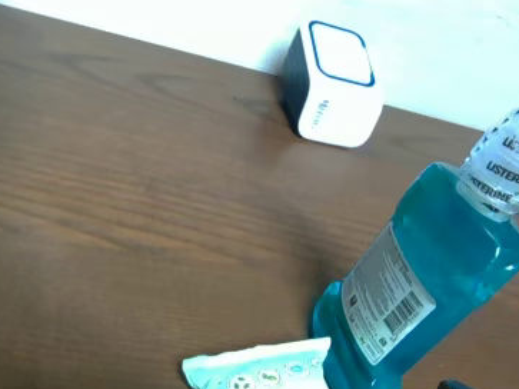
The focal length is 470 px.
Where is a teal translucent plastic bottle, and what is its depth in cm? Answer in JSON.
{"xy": [449, 250], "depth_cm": 20.9}
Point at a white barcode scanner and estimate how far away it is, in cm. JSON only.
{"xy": [332, 87], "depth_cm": 45.6}
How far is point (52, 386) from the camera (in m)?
0.228
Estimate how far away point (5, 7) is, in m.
0.500
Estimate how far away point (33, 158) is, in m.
0.343
